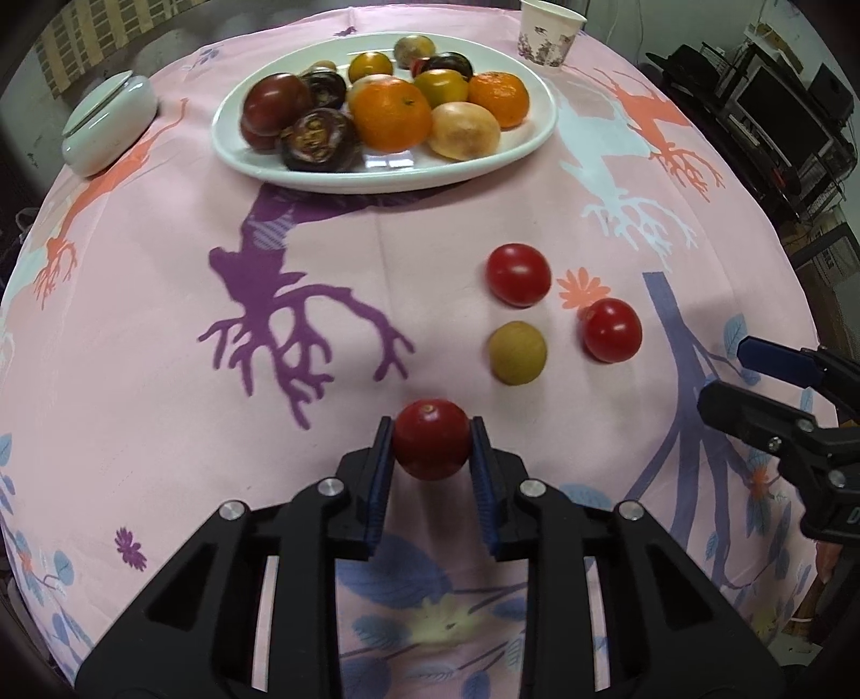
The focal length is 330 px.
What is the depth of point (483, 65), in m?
0.225
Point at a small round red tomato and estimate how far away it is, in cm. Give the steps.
Location: (430, 447)
Endpoints: (392, 439), (471, 439)
Apparent span = 471 − 392 = 79 px
True span ≈ 2.7 cm
Depth = focal length × true span / apparent span = 330 × 2.7 / 79 = 11.3 cm
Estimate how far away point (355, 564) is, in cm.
11.5
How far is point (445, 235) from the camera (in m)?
0.169
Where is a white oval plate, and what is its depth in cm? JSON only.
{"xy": [516, 156], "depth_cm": 15.4}
